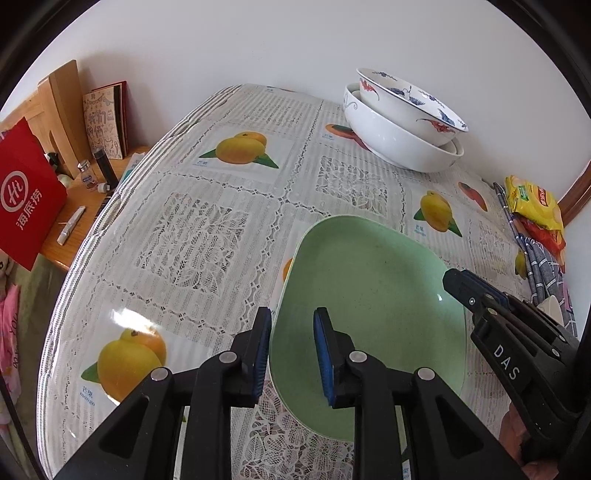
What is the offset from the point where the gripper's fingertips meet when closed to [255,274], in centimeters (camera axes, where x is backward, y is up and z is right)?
(-3.7, 2.2, -2.7)

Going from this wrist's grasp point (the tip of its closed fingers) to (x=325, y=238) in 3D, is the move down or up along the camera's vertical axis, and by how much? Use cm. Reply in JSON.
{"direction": "up", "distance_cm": 4.8}

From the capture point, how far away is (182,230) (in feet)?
0.567

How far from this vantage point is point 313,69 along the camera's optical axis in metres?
0.308

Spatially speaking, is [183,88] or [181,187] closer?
[181,187]

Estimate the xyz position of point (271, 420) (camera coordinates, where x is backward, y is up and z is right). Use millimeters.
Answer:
(-120, -106, -13)

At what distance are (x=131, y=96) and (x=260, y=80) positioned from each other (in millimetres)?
342

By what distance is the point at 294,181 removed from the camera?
0.723 feet

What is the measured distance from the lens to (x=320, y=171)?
0.776ft

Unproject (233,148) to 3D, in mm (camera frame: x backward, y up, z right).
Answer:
(-232, 124, -66)

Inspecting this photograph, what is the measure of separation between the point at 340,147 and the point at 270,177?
0.384ft

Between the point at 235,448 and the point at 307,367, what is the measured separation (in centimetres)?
7.6

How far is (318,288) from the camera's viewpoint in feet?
0.496

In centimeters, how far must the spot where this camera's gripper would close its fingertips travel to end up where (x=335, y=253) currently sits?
6.0

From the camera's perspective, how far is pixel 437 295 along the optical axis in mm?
159

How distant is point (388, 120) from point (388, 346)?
0.745ft

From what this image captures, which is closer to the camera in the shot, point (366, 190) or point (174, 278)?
point (174, 278)

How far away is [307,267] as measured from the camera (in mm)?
153

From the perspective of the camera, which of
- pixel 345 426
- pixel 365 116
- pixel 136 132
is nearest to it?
pixel 345 426

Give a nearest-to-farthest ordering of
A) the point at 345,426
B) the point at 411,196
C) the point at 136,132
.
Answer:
the point at 345,426 < the point at 411,196 < the point at 136,132

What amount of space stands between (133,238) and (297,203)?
0.497 ft

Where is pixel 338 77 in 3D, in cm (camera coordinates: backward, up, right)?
(-31.2, 32.6, 8.4)

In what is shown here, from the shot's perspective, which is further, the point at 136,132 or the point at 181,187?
the point at 136,132

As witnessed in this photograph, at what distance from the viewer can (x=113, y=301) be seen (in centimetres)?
13.3

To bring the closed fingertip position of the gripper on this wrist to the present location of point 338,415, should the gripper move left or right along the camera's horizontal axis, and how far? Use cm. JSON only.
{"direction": "right", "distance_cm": 2.8}

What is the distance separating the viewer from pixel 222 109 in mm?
279

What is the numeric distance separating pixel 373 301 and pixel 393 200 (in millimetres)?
137
